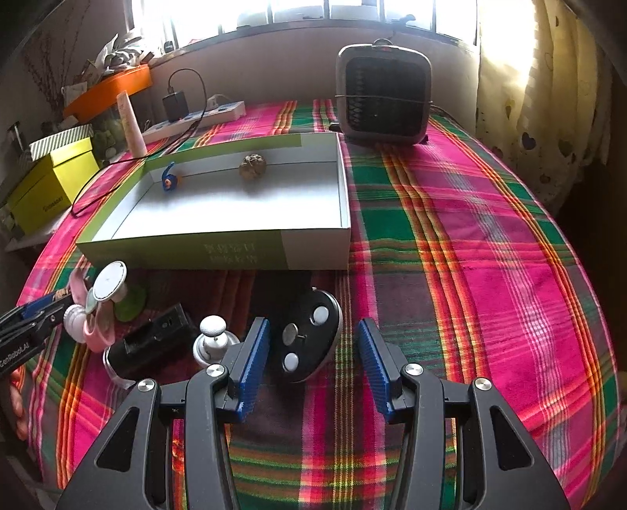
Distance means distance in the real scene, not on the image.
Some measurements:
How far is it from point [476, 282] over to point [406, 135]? My estimate is 8.1 inches.
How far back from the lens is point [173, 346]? The camera is 4.3 inches from point [173, 346].
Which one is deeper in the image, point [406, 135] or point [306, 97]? Point [306, 97] is further away.
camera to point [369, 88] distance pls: It's about 8.7 inches away.
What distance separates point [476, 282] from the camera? Roughly 5.4 inches from the viewpoint.
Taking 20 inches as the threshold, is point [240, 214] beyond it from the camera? No
